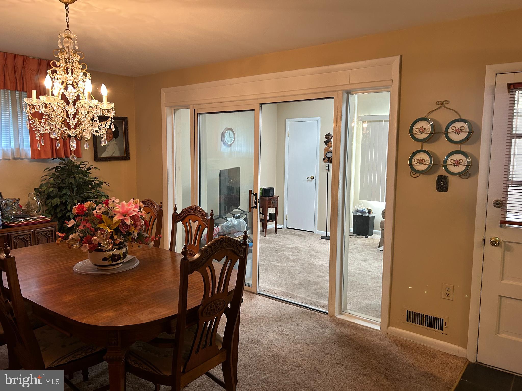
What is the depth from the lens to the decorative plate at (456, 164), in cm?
278.4
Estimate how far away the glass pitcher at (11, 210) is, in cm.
389.7
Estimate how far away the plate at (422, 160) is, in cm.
293.3
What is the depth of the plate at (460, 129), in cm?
276.1
